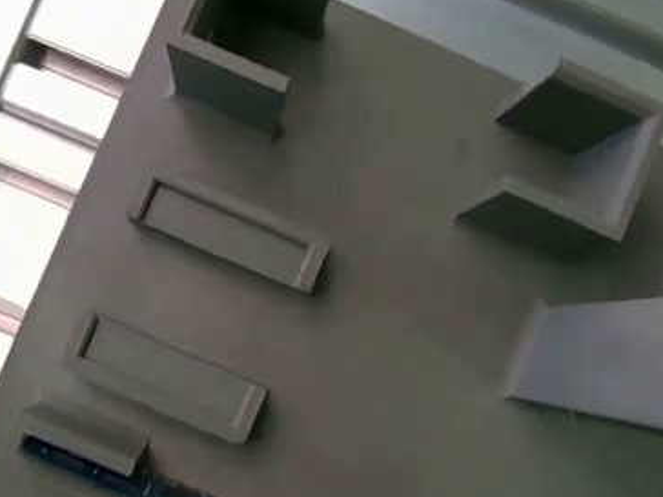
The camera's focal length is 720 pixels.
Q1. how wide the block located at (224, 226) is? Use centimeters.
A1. 1.8 cm wide.

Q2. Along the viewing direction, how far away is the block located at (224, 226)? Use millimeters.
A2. Its depth is about 210 mm.

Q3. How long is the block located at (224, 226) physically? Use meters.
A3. I make the block located at (224, 226) about 0.055 m.

